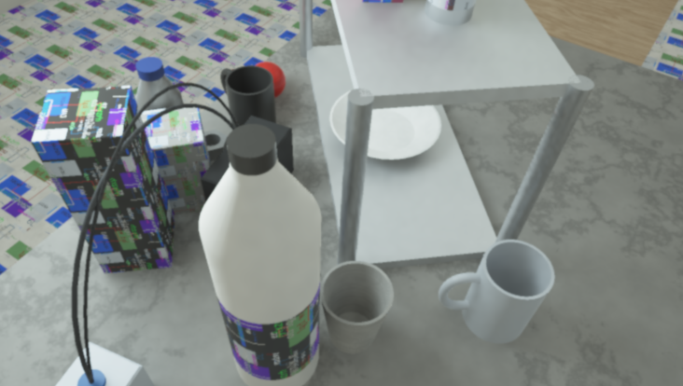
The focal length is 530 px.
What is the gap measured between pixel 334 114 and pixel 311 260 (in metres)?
0.410

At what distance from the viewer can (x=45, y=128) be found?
0.469 m

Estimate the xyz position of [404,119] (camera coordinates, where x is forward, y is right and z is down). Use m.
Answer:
(0.788, 0.093, -0.108)

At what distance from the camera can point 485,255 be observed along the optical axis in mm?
540

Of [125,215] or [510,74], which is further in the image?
[125,215]

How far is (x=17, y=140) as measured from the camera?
81.87 inches

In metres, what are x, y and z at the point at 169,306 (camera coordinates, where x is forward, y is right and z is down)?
(0.594, -0.193, 0.127)

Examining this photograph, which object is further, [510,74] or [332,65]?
[332,65]

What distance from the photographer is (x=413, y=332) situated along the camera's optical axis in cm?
58.5

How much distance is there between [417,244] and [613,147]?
0.368m

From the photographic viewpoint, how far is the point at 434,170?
0.729 m

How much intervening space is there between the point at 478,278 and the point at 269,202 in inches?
11.00

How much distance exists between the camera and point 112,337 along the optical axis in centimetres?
56.7

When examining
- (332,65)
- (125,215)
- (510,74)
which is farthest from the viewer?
(332,65)

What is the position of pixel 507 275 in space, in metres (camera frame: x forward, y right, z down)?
(0.597, 0.186, 0.093)

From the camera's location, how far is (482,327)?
0.569 m

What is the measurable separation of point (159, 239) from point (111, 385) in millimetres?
161

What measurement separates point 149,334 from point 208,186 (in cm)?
17.5

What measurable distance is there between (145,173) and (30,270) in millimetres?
212

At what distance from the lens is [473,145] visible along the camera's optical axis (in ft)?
2.573

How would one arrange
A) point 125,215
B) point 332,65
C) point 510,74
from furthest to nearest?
1. point 332,65
2. point 125,215
3. point 510,74

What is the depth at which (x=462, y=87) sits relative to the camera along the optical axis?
1.464ft
